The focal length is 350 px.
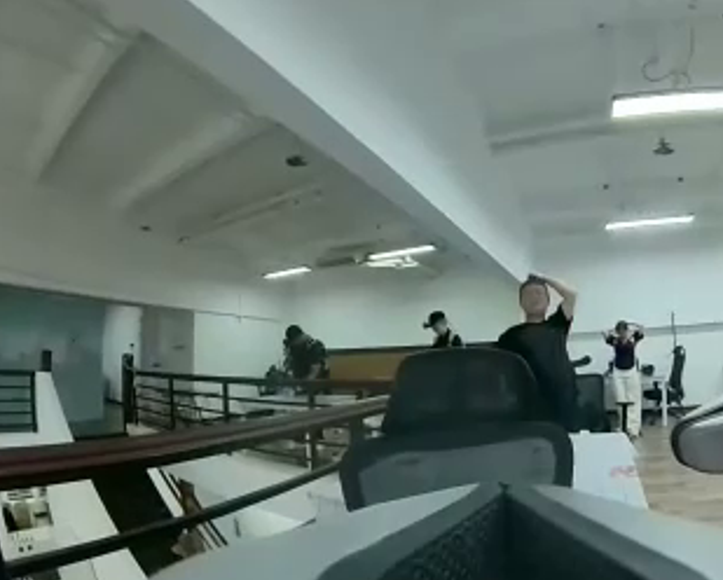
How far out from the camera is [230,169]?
511.0cm

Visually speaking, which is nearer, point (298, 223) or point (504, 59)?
point (504, 59)

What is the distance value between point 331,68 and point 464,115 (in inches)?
73.02

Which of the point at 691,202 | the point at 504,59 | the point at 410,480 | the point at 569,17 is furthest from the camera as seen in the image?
the point at 691,202

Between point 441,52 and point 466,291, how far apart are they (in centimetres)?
413.5

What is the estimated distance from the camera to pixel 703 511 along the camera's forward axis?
4.626 feet

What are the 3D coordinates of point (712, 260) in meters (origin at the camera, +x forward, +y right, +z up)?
(3.966, 5.617, 0.609)

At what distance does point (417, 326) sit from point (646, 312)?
3990mm

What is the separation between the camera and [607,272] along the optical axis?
4959 millimetres

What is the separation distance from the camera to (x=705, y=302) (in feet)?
12.879

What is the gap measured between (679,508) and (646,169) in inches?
163.02

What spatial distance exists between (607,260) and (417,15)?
486.9 centimetres

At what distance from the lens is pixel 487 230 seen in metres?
3.262

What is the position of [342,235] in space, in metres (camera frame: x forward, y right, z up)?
(7.054, -0.370, 1.041)

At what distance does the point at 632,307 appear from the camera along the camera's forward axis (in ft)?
15.124

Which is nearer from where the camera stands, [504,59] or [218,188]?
[504,59]

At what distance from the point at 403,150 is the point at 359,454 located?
172.6cm

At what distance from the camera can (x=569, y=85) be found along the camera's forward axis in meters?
2.796

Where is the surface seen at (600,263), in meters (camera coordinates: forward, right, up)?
(5.056, 3.916, 0.519)

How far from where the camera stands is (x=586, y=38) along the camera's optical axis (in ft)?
7.382

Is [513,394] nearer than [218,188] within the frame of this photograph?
Yes

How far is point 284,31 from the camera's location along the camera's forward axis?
1.296 m

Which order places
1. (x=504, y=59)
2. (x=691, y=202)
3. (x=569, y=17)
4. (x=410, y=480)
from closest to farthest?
(x=410, y=480) < (x=569, y=17) < (x=504, y=59) < (x=691, y=202)
